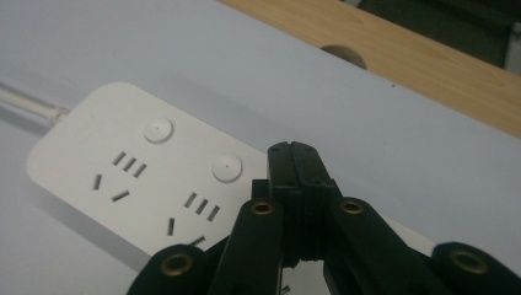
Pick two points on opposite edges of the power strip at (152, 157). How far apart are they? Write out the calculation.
Real span ≈ 6.6 cm
Edges: (108, 228), (182, 112)
Apparent span = √((182 - 108)² + (228 - 112)²) = 138 px
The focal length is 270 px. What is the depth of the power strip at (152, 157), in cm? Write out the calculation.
Depth = focal length · real span / apparent span = 270 · 6.6 / 138 = 12.9 cm
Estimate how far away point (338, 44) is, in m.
0.25
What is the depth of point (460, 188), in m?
0.17
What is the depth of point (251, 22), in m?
0.22
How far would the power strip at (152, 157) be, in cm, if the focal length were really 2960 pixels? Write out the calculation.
Depth = focal length · real span / apparent span = 2960 · 6.6 / 138 = 141.6 cm
